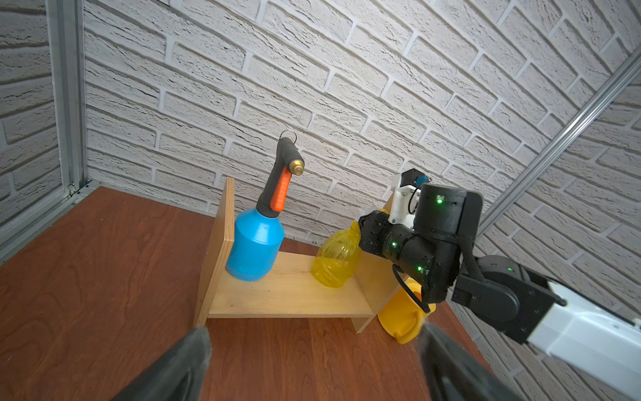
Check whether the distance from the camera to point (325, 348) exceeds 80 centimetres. No.
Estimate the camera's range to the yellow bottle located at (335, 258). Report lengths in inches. 17.8
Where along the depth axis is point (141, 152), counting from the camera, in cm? 55.0
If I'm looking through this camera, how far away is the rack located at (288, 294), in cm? 43.0
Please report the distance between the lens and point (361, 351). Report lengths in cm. 49.9
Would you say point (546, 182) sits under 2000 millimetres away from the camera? Yes.
